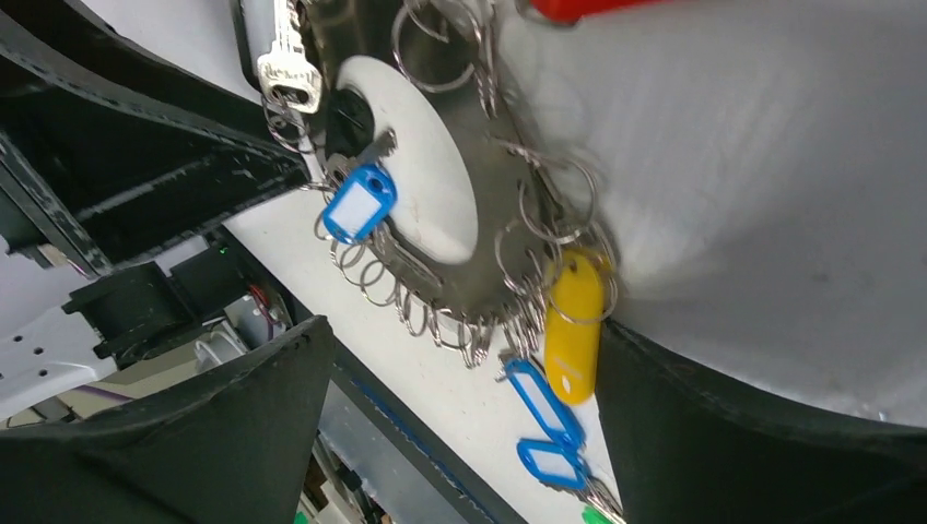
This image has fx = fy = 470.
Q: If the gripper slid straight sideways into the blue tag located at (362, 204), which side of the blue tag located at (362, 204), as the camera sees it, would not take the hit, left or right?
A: left
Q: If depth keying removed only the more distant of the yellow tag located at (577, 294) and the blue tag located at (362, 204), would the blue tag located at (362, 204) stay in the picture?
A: no
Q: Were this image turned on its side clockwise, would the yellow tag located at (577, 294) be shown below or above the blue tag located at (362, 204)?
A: below
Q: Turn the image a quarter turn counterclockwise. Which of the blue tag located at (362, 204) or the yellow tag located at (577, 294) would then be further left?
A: the blue tag
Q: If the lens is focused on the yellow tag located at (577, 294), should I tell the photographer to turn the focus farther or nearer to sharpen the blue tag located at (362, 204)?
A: farther
